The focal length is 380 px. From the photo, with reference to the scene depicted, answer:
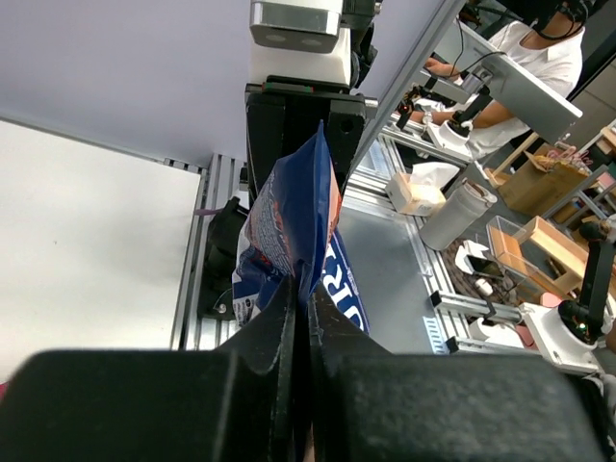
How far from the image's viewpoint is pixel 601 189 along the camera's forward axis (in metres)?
3.386

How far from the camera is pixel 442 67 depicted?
88.2cm

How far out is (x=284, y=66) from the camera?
0.691ft

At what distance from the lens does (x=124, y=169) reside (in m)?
0.703

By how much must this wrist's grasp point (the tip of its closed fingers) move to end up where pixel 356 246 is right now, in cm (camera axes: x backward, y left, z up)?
(-69.4, -10.8, -0.8)

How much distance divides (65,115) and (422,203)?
32.98 inches

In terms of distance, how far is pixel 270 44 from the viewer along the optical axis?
0.627 feet

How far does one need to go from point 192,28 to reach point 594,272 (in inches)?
34.80

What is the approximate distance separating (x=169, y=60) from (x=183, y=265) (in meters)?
0.381

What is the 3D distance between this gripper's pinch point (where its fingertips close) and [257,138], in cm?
10.4

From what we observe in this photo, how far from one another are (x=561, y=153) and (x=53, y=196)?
412.5 centimetres

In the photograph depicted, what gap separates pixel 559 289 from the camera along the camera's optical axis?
259.4cm

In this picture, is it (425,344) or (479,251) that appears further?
(479,251)

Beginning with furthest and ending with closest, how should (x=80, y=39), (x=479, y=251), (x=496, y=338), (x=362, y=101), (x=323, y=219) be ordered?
(x=479, y=251), (x=496, y=338), (x=80, y=39), (x=362, y=101), (x=323, y=219)

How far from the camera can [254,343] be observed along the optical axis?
0.083 metres

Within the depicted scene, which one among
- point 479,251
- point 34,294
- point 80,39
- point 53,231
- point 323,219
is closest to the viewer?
point 323,219

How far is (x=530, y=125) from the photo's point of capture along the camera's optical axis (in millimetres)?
866

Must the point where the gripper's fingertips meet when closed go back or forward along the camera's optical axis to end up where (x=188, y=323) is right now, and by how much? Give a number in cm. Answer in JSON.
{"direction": "forward", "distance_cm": 40.8}

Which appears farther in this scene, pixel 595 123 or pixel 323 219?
pixel 595 123

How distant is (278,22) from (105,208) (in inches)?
22.41

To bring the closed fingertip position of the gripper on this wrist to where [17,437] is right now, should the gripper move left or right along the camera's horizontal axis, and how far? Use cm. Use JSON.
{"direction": "left", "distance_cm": 2.1}

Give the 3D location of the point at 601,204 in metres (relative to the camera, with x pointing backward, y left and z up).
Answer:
(-3.366, -2.646, 0.272)

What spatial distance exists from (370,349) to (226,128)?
2.606 ft

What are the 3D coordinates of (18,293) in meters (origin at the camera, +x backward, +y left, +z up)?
(-0.486, 0.381, -0.077)

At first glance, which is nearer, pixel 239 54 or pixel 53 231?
pixel 53 231

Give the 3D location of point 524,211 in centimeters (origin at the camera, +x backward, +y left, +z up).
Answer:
(-361.8, -208.6, 22.6)

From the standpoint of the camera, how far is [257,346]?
8.1cm
